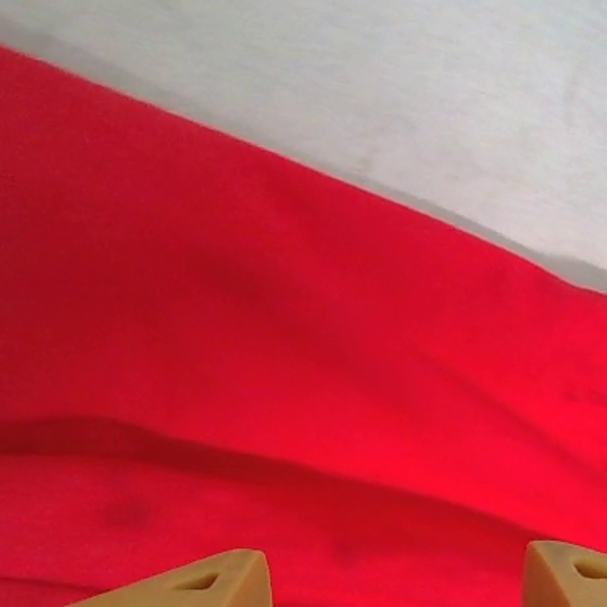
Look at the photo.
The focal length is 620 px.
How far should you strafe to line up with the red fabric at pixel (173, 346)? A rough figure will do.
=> 0.05 metres left
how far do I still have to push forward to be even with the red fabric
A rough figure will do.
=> About 0.07 metres
